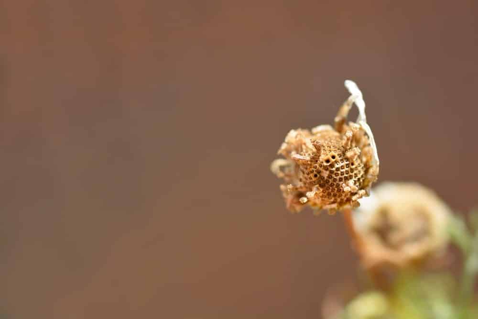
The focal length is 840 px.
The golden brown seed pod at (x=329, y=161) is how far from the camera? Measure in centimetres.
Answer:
Looks like 9.0 cm.
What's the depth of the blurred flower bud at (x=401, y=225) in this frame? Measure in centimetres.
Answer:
I'd say 12.7 cm.
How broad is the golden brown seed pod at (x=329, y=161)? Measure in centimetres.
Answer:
It measures about 1.4 cm.
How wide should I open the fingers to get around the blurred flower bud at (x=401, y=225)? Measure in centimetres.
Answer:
Probably around 1.3 cm.
